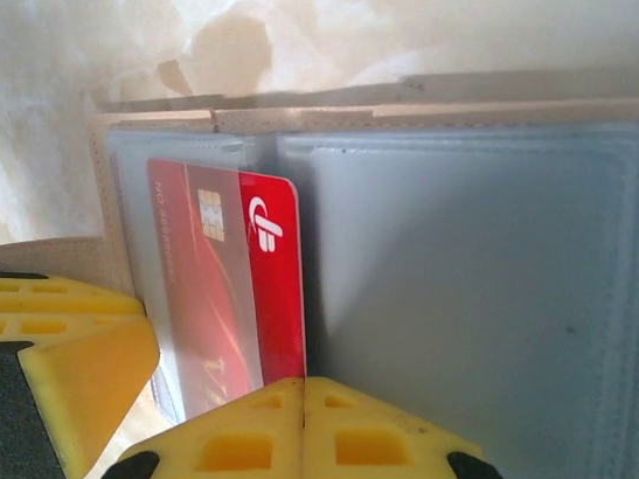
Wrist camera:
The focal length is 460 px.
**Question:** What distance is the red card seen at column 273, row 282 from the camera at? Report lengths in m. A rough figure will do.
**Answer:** Depth: 0.09 m.

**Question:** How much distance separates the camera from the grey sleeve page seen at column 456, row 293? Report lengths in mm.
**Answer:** Its depth is about 79 mm.

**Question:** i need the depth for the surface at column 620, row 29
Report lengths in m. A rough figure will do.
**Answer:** 0.06 m, roughly.

